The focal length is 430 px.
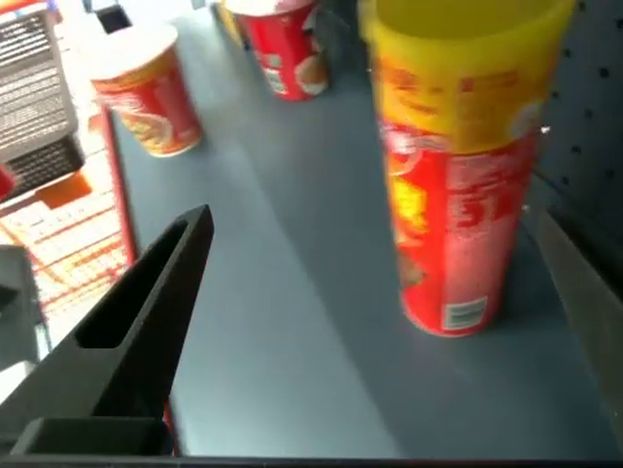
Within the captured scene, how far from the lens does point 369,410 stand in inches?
10.78

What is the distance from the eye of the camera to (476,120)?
0.149m

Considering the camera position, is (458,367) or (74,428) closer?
(74,428)

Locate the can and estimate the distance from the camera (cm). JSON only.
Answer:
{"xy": [462, 169], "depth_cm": 16.7}

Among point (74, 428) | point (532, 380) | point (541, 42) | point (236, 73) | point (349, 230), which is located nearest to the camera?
point (74, 428)

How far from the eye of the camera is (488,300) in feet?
0.848

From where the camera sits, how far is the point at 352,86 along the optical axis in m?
0.499

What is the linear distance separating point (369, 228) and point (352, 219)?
1.9cm

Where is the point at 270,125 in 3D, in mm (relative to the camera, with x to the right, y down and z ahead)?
(-44, -120, 477)

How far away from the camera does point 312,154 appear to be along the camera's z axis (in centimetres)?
43.7

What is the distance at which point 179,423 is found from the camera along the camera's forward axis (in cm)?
29.2

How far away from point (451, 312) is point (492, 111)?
0.506ft

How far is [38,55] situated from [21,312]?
1.859 feet

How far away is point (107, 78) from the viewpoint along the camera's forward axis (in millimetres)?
385

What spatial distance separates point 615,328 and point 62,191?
2.621 feet

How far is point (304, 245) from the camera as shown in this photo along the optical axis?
0.367 meters

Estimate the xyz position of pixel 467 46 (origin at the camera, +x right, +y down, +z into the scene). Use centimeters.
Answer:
(5.1, -6.1, 13.2)

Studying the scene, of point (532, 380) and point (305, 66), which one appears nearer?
point (532, 380)
